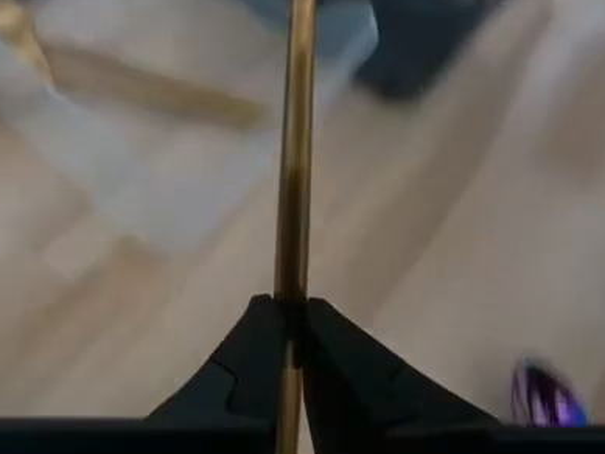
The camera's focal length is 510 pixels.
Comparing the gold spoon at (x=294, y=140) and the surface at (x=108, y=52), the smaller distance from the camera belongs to the gold spoon at (x=294, y=140).
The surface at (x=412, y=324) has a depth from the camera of twenty-six centimetres.
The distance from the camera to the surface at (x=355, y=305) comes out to twenty-five centimetres.
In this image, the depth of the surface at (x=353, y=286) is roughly twenty-six centimetres.
